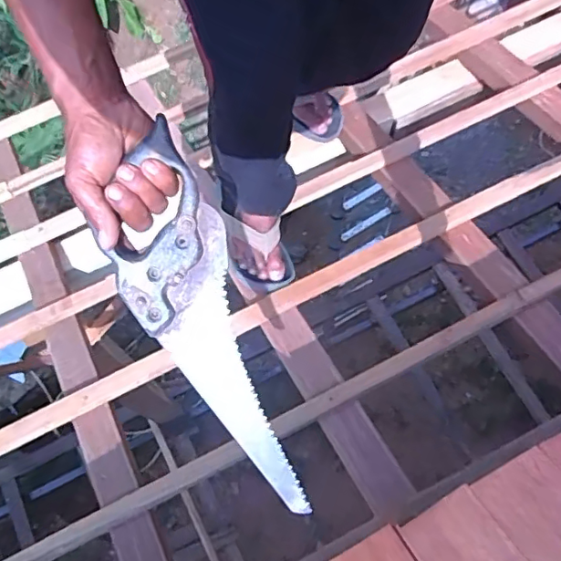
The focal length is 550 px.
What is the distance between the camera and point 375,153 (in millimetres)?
1187

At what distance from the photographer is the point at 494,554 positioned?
0.490 m

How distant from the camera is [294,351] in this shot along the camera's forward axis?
0.972m

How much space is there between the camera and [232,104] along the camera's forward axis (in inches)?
25.89

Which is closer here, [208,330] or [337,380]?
[208,330]

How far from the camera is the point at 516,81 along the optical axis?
1319 millimetres

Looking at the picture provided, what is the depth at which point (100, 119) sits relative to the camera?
1.462 ft

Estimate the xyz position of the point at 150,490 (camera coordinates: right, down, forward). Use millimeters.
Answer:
(-209, 333, 851)

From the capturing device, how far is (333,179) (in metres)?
1.198

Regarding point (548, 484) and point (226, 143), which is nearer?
point (548, 484)

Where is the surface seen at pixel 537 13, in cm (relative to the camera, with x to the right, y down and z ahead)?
(65.5, -68.8, 150.4)

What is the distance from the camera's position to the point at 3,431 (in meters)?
0.896

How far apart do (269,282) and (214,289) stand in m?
0.529

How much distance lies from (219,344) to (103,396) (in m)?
0.524

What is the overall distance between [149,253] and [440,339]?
1.988 ft

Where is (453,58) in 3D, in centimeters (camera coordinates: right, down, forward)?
(42.1, -54.8, 142.5)

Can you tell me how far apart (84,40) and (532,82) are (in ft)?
3.715

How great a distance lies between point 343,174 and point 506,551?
85.0 cm

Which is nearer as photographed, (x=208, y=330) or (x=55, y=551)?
(x=208, y=330)

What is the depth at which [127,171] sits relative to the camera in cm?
45.8

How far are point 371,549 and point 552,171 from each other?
90.1 cm

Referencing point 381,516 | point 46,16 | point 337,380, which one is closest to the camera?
point 46,16

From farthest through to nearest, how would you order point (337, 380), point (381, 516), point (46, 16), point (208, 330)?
point (337, 380), point (381, 516), point (208, 330), point (46, 16)
